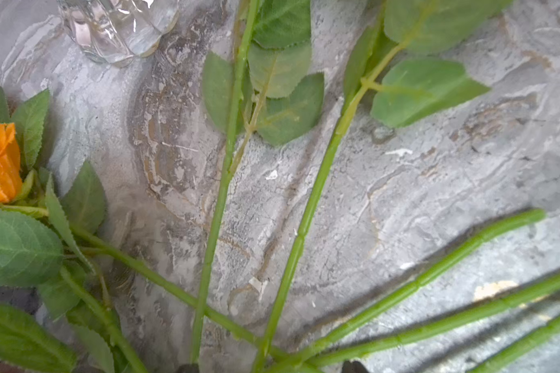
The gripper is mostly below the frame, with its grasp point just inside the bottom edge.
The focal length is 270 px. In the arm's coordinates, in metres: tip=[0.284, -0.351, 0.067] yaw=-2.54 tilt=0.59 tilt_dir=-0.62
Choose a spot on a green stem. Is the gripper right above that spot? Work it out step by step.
Green stem: pixel (534, 338)
Where the gripper would land: (292, 326)
Error right in the picture ≈ 0.110 m
Error up in the picture ≈ 0.001 m
Picture right, in the arm's axes = (cos(yaw), sin(yaw)) = (cos(-2.54), sin(-2.54)) = (-0.824, -0.566)
Picture up, in the arm's axes = (-sin(yaw), cos(yaw)) = (0.566, -0.824)
Move = error right · picture right + error up · picture up = 0.110 · (-0.824, -0.566) + 0.001 · (0.566, -0.824) = (-0.090, -0.063) m
New position = tip + move = (0.284, -0.351) + (-0.090, -0.063) = (0.194, -0.414) m
Length of the move = √((-0.090)² + (-0.063)²) = 0.110 m
Lined up (within 0.02 m)? 0.110 ≥ 0.02, so no
